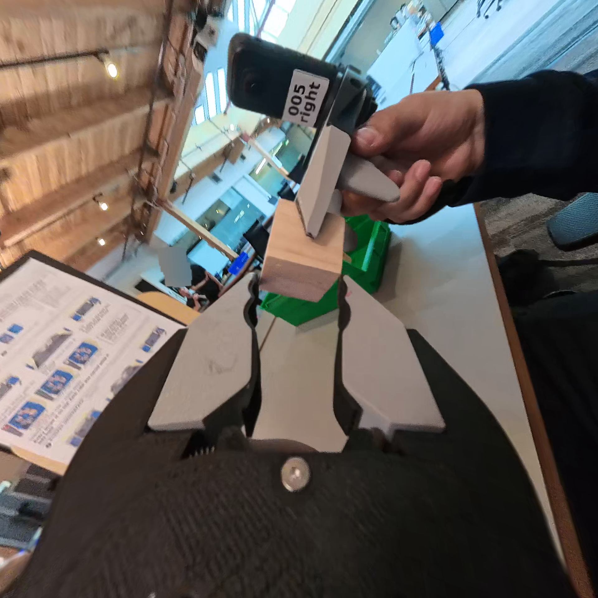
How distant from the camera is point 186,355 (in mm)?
81

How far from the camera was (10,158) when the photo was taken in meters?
2.489

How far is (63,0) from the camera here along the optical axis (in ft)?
6.777

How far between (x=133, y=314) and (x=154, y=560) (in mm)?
598

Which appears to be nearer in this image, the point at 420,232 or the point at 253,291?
the point at 253,291

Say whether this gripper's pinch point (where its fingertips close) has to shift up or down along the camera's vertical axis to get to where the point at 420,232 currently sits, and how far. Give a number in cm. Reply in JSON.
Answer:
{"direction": "up", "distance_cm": 10.6}

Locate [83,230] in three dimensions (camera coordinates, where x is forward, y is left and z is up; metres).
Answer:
(4.786, 4.109, 1.298)

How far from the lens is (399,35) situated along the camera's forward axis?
99.12 inches

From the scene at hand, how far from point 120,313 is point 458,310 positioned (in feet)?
2.004

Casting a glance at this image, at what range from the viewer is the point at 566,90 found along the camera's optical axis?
7.73 inches

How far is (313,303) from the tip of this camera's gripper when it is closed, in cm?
37.9

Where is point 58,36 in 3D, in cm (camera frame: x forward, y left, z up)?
(242.6, 232.4, 253.8)

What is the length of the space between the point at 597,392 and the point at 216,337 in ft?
1.325

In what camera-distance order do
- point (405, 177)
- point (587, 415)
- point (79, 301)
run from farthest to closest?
point (79, 301) > point (587, 415) > point (405, 177)

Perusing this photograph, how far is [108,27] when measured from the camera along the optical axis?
9.095ft

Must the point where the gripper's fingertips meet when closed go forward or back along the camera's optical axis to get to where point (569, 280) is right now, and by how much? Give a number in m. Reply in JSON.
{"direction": "forward", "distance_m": 0.774}

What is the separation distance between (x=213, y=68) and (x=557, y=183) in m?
4.514

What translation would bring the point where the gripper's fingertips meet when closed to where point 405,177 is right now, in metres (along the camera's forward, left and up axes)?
(0.039, -0.081, 0.078)

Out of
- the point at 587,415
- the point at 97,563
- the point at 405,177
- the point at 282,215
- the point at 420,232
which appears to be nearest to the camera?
the point at 97,563

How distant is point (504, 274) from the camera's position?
2.877 ft

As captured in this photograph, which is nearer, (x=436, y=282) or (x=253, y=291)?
(x=253, y=291)

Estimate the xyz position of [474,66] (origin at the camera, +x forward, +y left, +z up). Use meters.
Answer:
(3.088, -2.156, 2.861)

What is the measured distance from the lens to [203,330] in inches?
3.59

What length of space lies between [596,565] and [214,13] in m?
4.872

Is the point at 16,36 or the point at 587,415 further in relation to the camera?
the point at 16,36

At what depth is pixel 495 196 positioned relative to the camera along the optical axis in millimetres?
239

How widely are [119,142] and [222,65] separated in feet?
6.904
